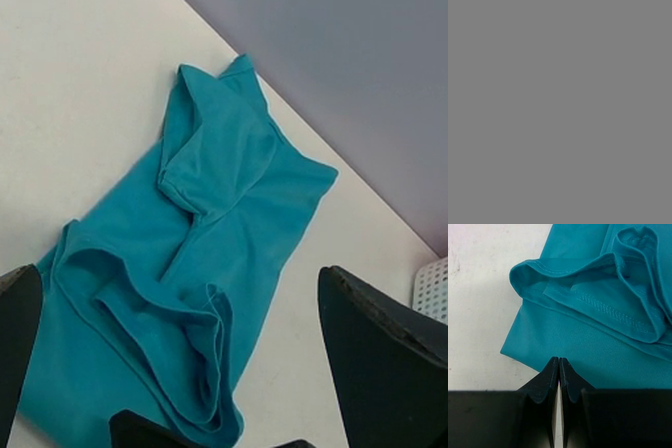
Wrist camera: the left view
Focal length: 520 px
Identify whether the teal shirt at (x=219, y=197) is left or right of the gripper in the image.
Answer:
right
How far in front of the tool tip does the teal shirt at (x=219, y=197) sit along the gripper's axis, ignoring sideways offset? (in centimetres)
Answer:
about 21.7 centimetres
